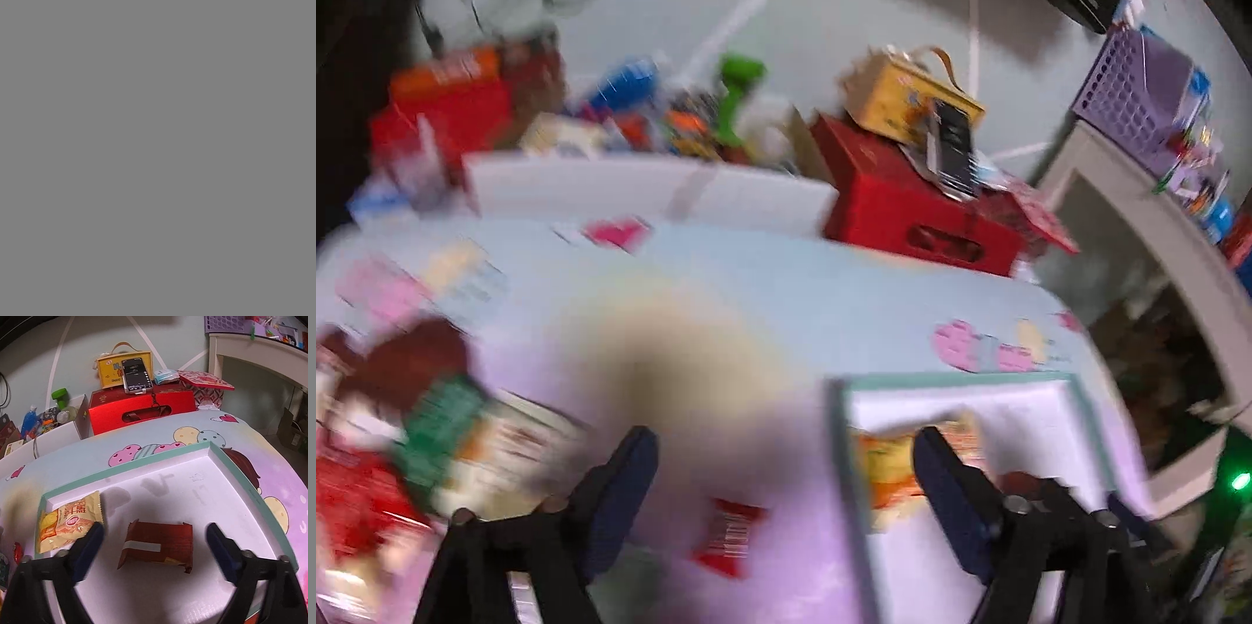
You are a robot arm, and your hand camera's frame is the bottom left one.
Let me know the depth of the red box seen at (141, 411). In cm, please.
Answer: 40.2 centimeters
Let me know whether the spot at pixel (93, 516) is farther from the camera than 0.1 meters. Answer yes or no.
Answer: yes
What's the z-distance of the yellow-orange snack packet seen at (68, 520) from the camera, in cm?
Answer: 14.1 centimeters
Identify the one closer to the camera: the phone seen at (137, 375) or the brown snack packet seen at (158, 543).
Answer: the brown snack packet
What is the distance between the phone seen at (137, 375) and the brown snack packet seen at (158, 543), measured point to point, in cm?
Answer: 45.3 centimeters
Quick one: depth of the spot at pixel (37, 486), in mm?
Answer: 229 millimeters
